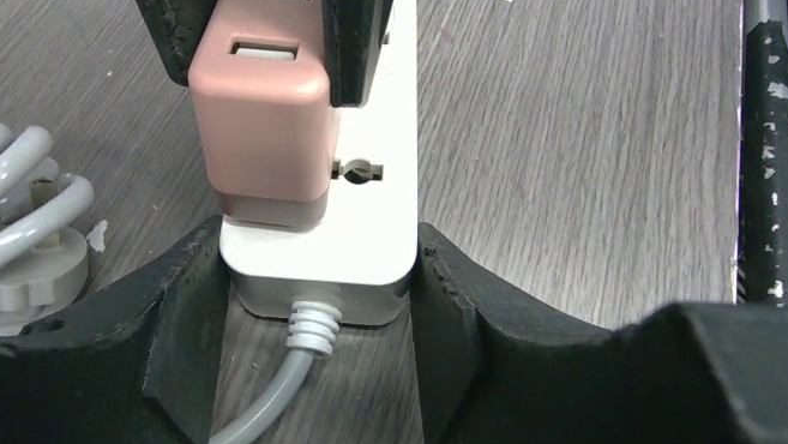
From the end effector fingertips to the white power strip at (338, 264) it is 29mm.
